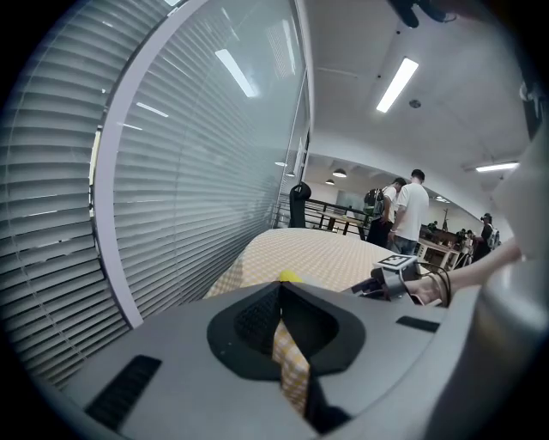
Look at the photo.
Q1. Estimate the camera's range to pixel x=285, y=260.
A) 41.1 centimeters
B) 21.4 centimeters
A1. A

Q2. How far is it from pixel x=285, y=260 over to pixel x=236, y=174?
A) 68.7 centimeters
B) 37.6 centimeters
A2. B

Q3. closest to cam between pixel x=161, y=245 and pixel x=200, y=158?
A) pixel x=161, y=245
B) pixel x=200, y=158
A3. A

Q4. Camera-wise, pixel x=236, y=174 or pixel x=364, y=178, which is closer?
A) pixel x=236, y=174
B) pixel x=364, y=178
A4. A

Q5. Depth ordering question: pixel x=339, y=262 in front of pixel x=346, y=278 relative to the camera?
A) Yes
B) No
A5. B

